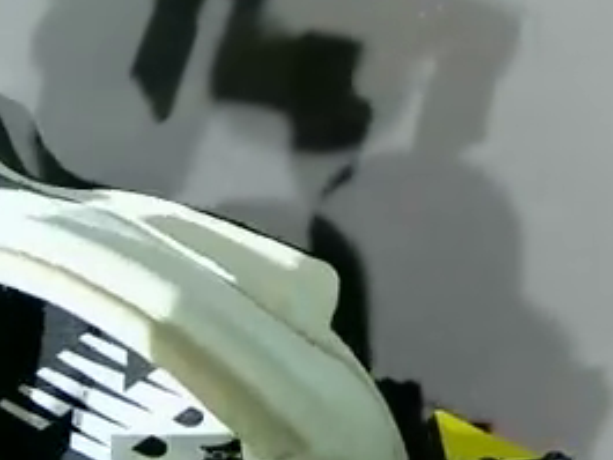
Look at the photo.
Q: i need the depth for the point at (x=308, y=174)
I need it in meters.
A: 0.160
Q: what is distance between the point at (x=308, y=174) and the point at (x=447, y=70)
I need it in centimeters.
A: 6.0
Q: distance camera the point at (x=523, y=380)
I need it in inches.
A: 5.8
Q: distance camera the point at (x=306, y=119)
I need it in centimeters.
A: 16.2
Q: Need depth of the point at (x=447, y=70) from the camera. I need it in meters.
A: 0.159
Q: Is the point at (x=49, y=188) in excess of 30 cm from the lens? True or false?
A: False
